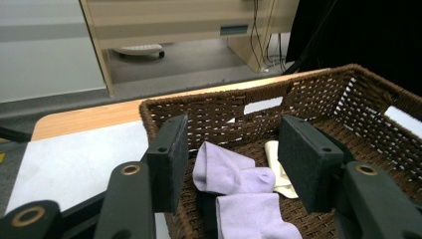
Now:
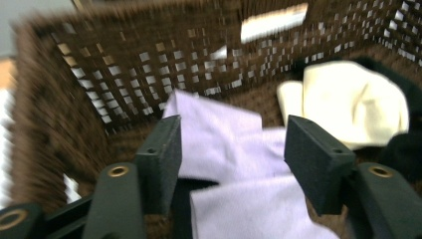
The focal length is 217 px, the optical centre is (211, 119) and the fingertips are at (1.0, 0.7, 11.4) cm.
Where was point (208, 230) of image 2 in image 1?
[226, 217]
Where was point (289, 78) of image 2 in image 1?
[273, 138]
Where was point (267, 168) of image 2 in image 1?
[258, 189]
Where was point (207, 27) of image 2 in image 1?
[226, 107]
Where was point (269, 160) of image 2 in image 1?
[259, 185]
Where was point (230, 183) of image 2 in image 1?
[237, 194]
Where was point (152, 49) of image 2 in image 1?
[195, 118]
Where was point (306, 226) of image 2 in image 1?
[279, 222]
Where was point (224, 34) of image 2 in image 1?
[234, 111]
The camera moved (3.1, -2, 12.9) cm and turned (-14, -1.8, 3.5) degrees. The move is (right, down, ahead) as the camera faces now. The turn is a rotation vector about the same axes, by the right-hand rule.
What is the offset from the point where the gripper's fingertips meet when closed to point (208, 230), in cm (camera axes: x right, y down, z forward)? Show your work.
In image 1: (226, 217)
Lens distortion: small
Corrected for the turn = (226, 217) rotated by (14, 1.8, -3.5) degrees = (236, 157)
Disparity in y = 157 - 230 = -73 px
Pixels from centre = 157 - 119 = 38 px
Depth = (focal length × move down - pixels from centre × move ahead) / disparity = (217 × (-2) - 38 × 12.9) / (-73) = (-434 - 490.2) / (-73) = -924.2 / (-73) = 12.7 cm
Right of the camera = (x - centre x) × depth / focal length = (208 - 211) × 12.7 / 217 = -0.2 cm
Down from the camera = (y - centre y) × depth / focal length = (230 - 119) × 12.7 / 217 = 6.5 cm
Offset = (right, down, depth) - fingertips = (-0.2, 6.5, 12.7) - (1.0, 0.7, 11.4) = (-1.2, 5.8, 1.3) cm
Between the fingers? no
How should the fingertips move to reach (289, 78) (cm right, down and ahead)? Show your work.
In image 1: (273, 138)
Lens distortion: small
Corrected for the turn = (273, 138) rotated by (14, 1.8, -3.5) degrees = (281, 80)
Disparity in x = 281 - 289 = -8 px, too small to triangulate
Estimated depth ≈ 25.8 cm
Right of the camera = (x - centre x) × depth / focal length = (289 - 211) × 25.8 / 217 = 9.3 cm
Down from the camera = (y - centre y) × depth / focal length = (78 - 119) × 25.8 / 217 = -4.9 cm
Offset = (right, down, depth) - fingertips = (9.3, -4.9, 25.8) - (1.0, 0.7, 11.4) = (8.3, -5.6, 14.4) cm
Between the fingers? no
